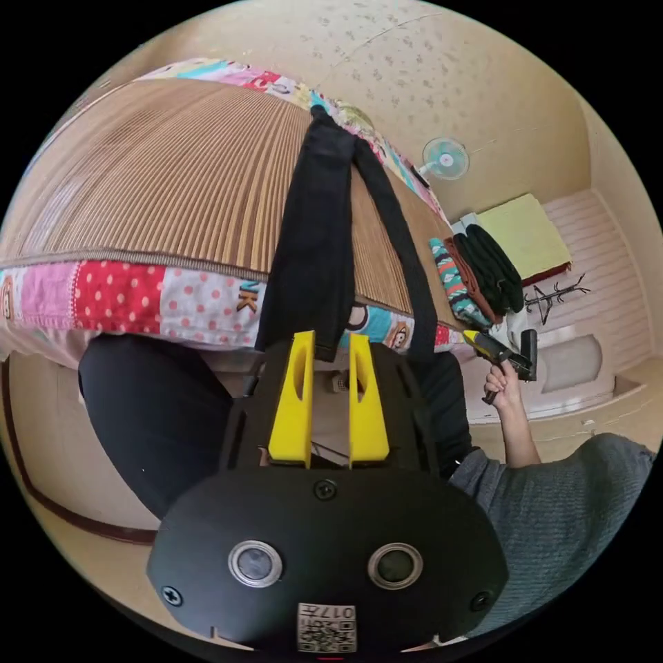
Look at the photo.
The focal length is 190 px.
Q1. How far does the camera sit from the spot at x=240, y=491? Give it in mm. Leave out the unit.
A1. 43

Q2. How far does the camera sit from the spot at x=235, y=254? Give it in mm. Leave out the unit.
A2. 202

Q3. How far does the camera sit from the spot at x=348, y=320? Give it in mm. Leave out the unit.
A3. 298

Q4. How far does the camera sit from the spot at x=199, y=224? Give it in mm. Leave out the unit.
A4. 177

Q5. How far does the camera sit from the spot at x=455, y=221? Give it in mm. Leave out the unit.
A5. 1889

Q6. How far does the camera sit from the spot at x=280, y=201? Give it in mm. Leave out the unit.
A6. 264

